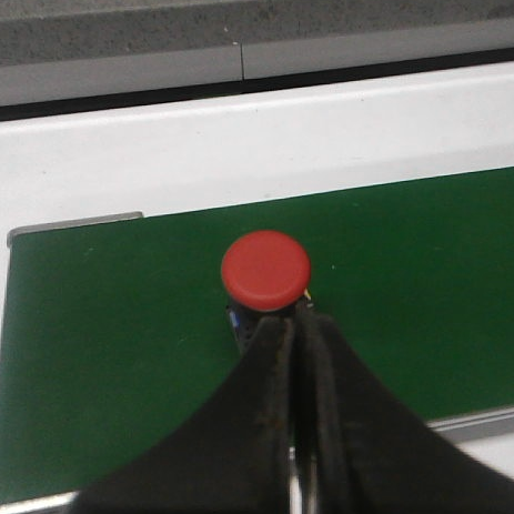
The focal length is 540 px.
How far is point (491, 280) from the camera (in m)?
0.314
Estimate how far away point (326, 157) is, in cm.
45.0
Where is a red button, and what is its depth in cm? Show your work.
Pixel: (266, 263)
Edges: (222, 270), (310, 270)
Span in pixels = 310 - 222 = 88 px
Real span ≈ 3.6 cm
Distance from the camera = focal length · real span / span in pixels = 540 · 3.6 / 88 = 22.1 cm
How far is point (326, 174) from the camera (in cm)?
44.0
